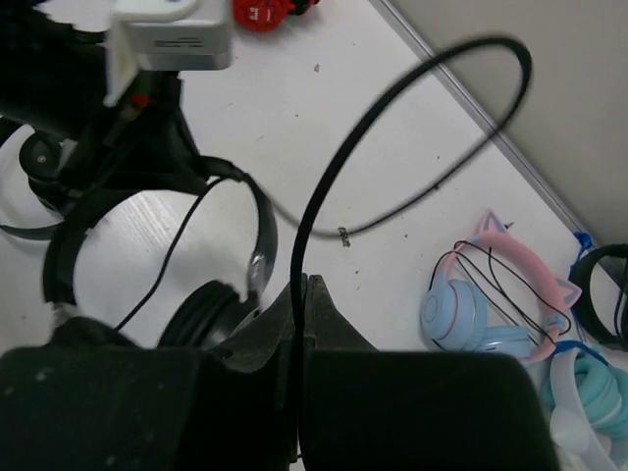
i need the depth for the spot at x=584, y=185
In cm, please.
Roughly 59.7 centimetres from the viewpoint.
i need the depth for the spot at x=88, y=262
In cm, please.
Roughly 42.5 centimetres from the viewpoint.
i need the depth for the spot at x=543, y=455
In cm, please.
Roughly 2.8 centimetres from the viewpoint.
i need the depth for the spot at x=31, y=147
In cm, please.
Roughly 38.6 centimetres from the viewpoint.
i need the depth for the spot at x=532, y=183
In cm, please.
Roughly 62.3 centimetres from the viewpoint.
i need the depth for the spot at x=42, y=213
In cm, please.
Roughly 42.6 centimetres from the viewpoint.
